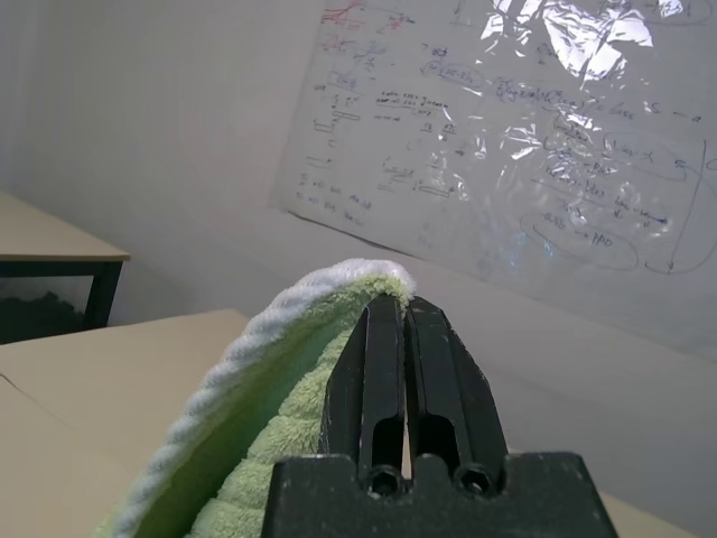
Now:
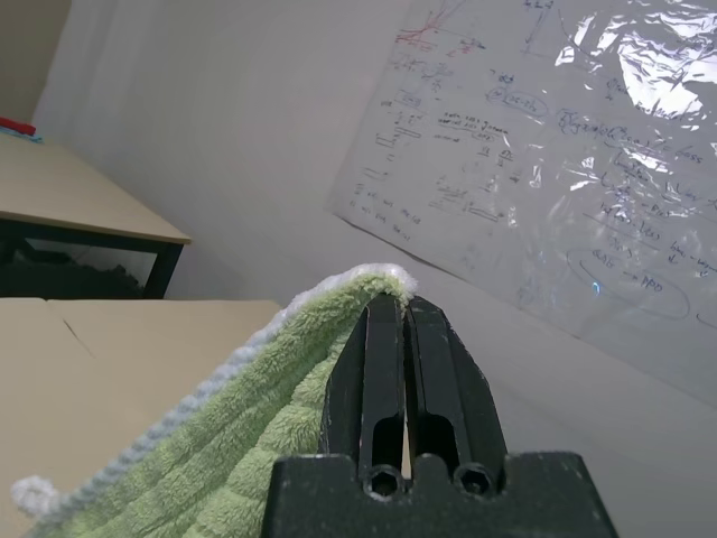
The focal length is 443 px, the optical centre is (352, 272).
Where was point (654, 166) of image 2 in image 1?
[591, 126]
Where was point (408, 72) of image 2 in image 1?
[338, 53]
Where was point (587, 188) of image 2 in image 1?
[531, 154]
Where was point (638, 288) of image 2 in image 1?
[589, 245]
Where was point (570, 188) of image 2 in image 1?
[515, 156]
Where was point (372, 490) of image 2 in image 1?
on the gripper
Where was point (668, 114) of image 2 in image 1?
[597, 74]
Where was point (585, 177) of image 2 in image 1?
[528, 143]
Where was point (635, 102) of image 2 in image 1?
[566, 65]
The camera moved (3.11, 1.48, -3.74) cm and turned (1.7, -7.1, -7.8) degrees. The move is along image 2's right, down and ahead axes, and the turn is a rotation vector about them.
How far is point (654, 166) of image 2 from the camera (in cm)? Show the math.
Same point in image 1: (591, 126)
Lens distortion: small
Corrected for the turn = (591, 126) rotated by (-1.7, 7.1, 7.8) degrees = (683, 169)
Parallax in x = 683 - 654 = 29 px
Pixels from centre = 683 - 352 = 331 px
Depth = (focal length × move right - pixels from centre × move ahead) / parallax = (443 × 3.11 - 331 × (-3.74)) / 29 = (1377.73 - (-1237.94)) / 29 = 2615.67 / 29 = 90.2 cm
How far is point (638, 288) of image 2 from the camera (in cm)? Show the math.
Same point in image 1: (589, 245)
Lens distortion: small
Corrected for the turn = (589, 245) rotated by (-1.7, 7.1, 7.8) degrees = (666, 295)
Parallax in x = 666 - 638 = 28 px
Pixels from centre = 666 - 352 = 314 px
Depth = (focal length × move right - pixels from centre × move ahead) / parallax = (443 × 3.11 - 314 × (-3.74)) / 28 = (1377.73 - (-1174.36)) / 28 = 2552.09 / 28 = 91.1 cm
